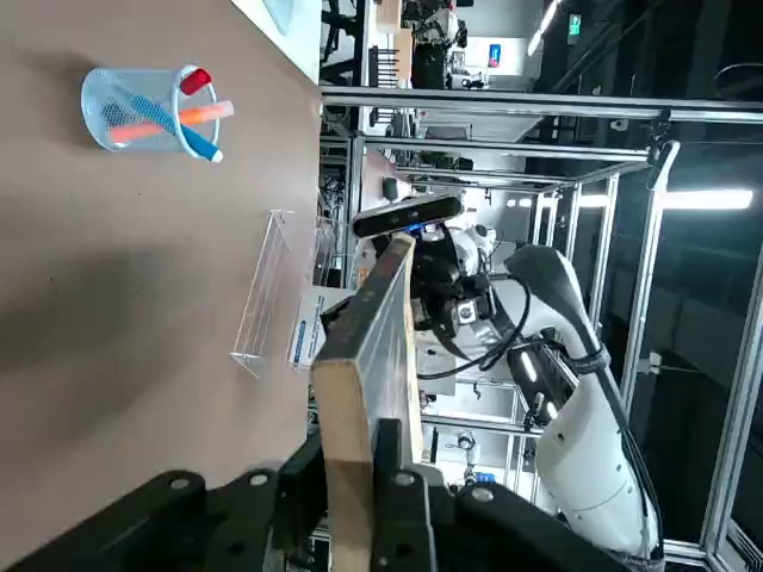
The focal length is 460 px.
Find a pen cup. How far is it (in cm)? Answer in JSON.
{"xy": [121, 98], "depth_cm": 45.7}
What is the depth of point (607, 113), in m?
1.08
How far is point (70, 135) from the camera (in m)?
0.43
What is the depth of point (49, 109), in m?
0.41
